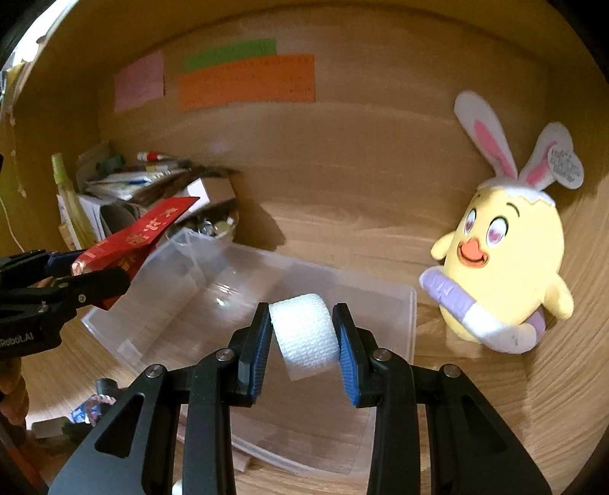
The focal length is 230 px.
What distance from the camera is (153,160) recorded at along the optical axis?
1.018 feet

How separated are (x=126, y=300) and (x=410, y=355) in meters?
0.250

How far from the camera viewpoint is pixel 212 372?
0.219 feet

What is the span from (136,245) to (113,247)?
18mm

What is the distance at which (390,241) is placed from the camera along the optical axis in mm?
317

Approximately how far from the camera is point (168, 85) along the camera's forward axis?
9.85 inches

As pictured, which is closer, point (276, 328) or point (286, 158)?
point (276, 328)

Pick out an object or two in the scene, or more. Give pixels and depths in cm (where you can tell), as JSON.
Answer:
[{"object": "wooden desk", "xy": [343, 229], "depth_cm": 32.6}, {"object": "white tape roll", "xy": [305, 335], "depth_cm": 9.1}, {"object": "clear bin", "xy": [381, 305]}]

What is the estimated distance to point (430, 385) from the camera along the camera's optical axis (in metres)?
0.064

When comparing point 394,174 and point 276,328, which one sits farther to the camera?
point 394,174

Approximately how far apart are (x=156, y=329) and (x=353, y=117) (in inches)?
13.02

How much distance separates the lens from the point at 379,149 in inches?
9.89

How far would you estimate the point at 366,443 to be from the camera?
0.140 metres

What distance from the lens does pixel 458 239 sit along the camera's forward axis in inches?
8.40

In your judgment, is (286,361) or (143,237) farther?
(143,237)

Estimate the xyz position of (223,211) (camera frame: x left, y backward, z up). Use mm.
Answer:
(109, -318, 59)

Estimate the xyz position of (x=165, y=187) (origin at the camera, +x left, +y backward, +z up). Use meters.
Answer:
(0.182, -0.272, 0.088)

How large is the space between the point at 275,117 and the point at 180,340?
11.22 inches
